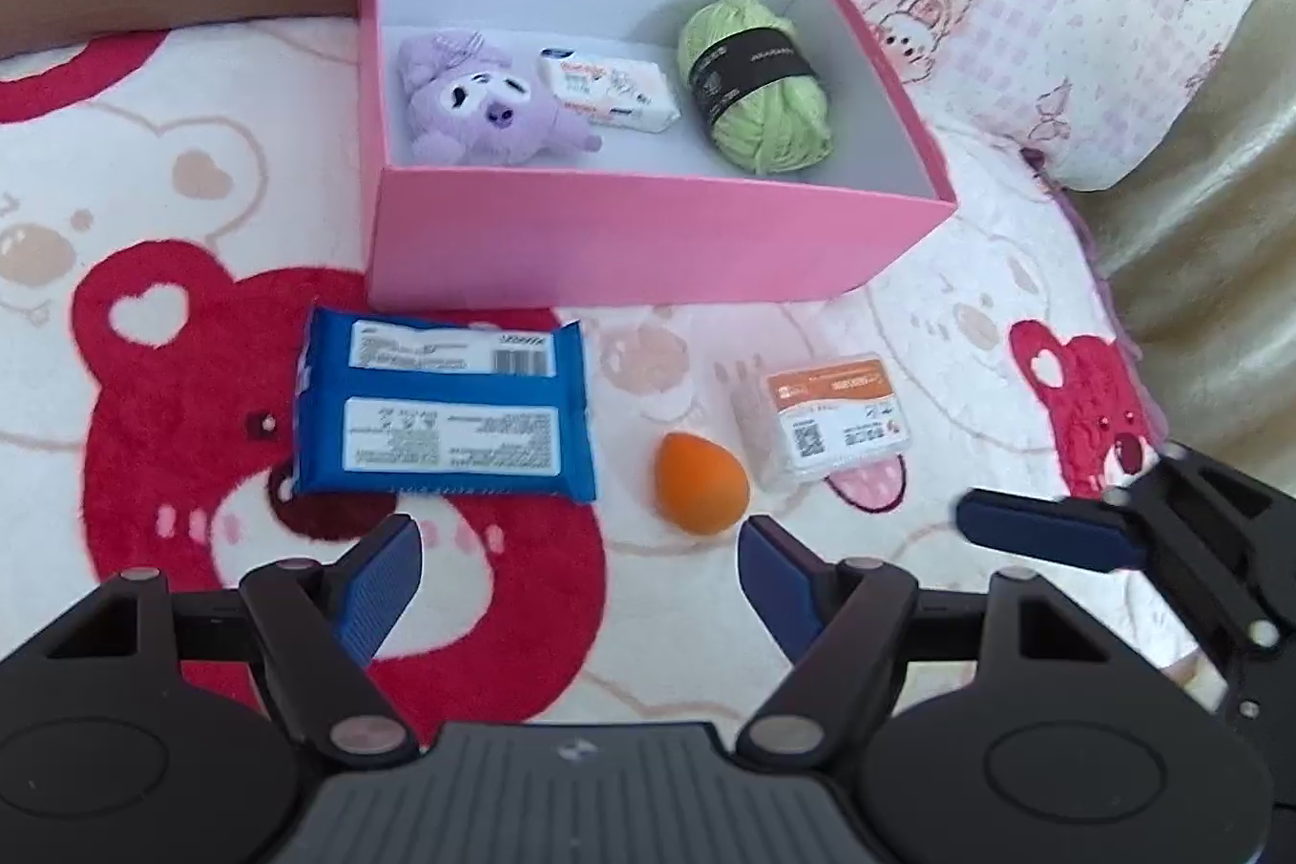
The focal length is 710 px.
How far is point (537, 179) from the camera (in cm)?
24.7
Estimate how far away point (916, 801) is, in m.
0.05
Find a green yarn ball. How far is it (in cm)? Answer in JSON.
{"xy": [758, 84], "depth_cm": 38.0}
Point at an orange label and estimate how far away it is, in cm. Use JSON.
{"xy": [829, 428], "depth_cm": 34.0}
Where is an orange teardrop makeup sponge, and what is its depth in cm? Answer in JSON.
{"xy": [702, 485], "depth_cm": 30.9}
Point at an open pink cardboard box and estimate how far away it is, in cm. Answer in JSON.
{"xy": [643, 242], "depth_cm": 30.4}
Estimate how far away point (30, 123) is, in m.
0.29
